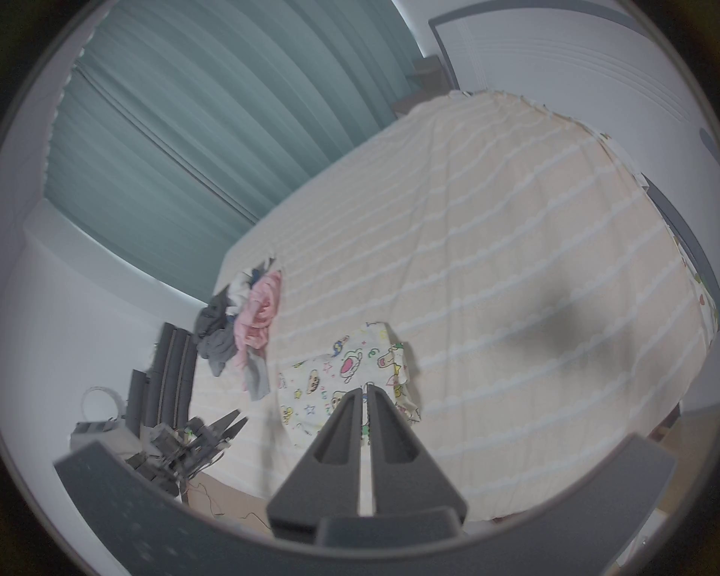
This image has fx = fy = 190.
measured distance the spot at pixel (307,137) to the spot at pixel (275,197) (m) ... 0.53
deeper of the spot at pixel (242,395) and the spot at pixel (307,137) ... spot at pixel (307,137)
nearest pick (the spot at pixel (495,411), the spot at pixel (241,253)) ... spot at pixel (495,411)
farther one between the spot at pixel (275,197) and the spot at pixel (204,273) ... spot at pixel (204,273)
